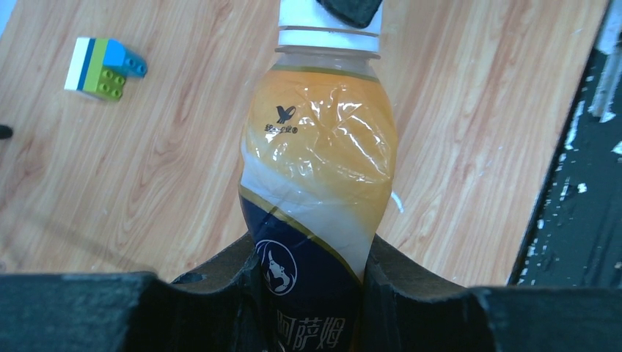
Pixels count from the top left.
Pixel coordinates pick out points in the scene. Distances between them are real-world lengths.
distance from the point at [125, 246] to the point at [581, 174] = 45cm
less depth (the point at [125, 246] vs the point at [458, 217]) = the point at [458, 217]
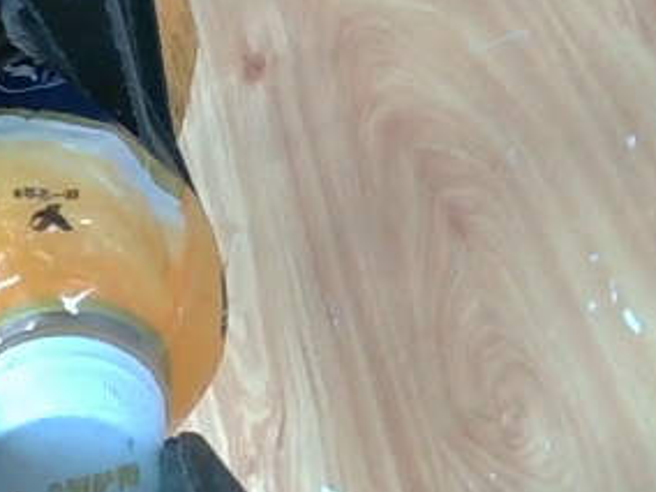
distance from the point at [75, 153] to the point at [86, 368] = 4cm
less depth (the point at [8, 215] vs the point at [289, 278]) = the point at [8, 215]
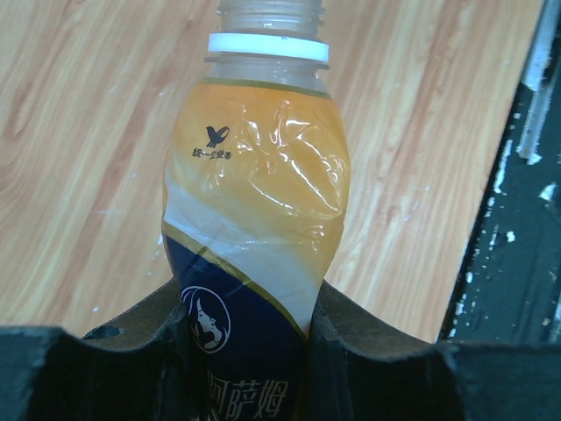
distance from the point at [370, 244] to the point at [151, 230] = 16cm
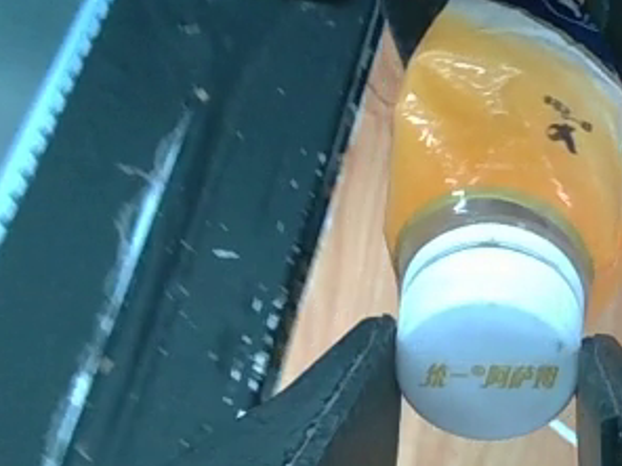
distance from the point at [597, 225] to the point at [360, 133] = 26cm
